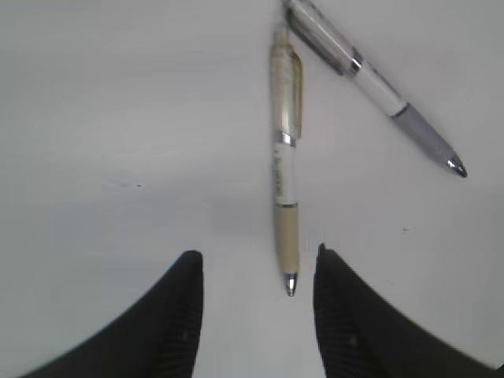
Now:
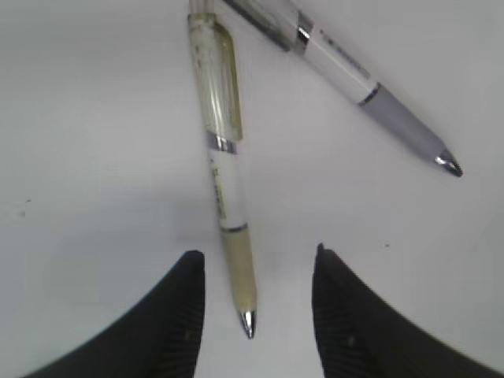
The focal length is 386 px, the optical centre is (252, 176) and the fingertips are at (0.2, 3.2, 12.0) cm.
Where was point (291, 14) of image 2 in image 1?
[348, 49]
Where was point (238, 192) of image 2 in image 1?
[294, 177]
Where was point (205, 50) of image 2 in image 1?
[283, 71]
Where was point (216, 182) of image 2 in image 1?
[278, 167]
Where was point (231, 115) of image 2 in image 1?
[295, 119]
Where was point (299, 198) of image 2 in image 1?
[338, 187]
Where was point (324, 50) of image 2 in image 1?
[370, 76]
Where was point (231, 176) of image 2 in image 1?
[290, 164]
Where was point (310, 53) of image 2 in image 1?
[359, 77]
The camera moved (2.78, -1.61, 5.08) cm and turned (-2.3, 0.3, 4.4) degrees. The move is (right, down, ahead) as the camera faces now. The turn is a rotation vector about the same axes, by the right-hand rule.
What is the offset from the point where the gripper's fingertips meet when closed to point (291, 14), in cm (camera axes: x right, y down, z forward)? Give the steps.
Match in image 1: (348, 49)
Lens distortion: small
With the camera's turn undone = (348, 49) rotated by (2.3, -0.3, -4.4) degrees = (336, 25)
Disparity in x = 336 - 291 = 45 px
Pixels from centre = 336 - 252 = 84 px
Depth = (focal length × move right - pixels from centre × move ahead) / disparity = (386 × 2.78 - 84 × 5.08) / 45 = (1073.08 - 426.72) / 45 = 646.36 / 45 = 14.4 cm
Right of the camera = (x - centre x) × depth / focal length = (291 - 252) × 14.4 / 386 = 1.5 cm
Down from the camera = (y - centre y) × depth / focal length = (14 - 176) × 14.4 / 386 = -6.0 cm
From the fingertips = (right, down, depth) - fingertips = (1.5, -6.0, 14.4) - (0.2, 3.2, 12.0) = (1.3, -9.2, 2.4) cm
Between the fingers? no
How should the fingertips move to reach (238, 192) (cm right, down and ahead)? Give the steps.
Match in image 1: (294, 177)
Lens distortion: small
With the camera's turn undone = (294, 177) rotated by (2.3, -0.3, -4.4) degrees = (291, 158)
Disparity in x = 291 - 238 = 53 px
Pixels from centre = 291 - 252 = 39 px
Depth = (focal length × move right - pixels from centre × move ahead) / disparity = (386 × 2.78 - 39 × 5.08) / 53 = (1073.08 - 198.12) / 53 = 874.96 / 53 = 16.5 cm
Right of the camera = (x - centre x) × depth / focal length = (238 - 252) × 16.5 / 386 = -0.6 cm
Down from the camera = (y - centre y) × depth / focal length = (192 - 176) × 16.5 / 386 = 0.7 cm
From the fingertips = (right, down, depth) - fingertips = (-0.6, 0.7, 16.5) - (0.2, 3.2, 12.0) = (-0.8, -2.5, 4.5) cm
Between the fingers? no
